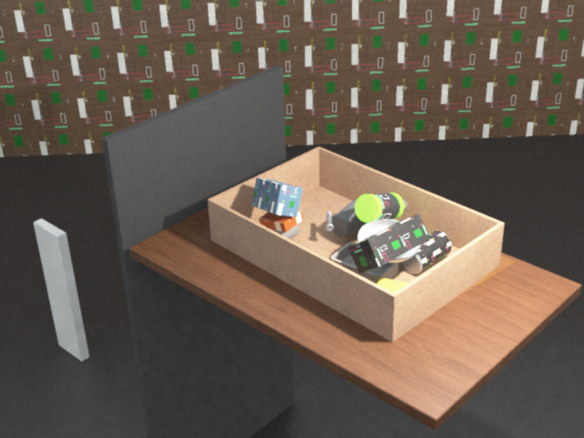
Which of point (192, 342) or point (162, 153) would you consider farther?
point (192, 342)

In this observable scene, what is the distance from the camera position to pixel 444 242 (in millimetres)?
2107

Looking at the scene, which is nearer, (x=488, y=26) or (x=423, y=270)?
(x=423, y=270)

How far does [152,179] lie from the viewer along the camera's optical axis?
2.231 m

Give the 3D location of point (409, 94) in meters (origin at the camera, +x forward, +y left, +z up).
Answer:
(4.724, -0.630, 0.669)

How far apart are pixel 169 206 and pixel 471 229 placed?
77.9 cm

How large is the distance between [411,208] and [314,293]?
39.5 centimetres

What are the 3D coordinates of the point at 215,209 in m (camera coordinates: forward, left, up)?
(2.181, 0.189, 0.024)

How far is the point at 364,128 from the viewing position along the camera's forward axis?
15.806ft

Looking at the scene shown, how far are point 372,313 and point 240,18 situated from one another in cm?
289.5

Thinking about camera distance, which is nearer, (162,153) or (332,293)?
(332,293)

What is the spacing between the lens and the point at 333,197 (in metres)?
2.418

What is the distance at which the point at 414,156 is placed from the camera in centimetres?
470.2

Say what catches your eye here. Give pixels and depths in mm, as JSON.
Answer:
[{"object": "box", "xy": [389, 244], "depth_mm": 1920}]

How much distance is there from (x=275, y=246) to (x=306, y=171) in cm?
41.2

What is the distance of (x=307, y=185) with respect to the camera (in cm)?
244.1

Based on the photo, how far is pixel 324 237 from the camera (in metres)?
2.242

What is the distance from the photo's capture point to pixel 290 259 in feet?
6.672
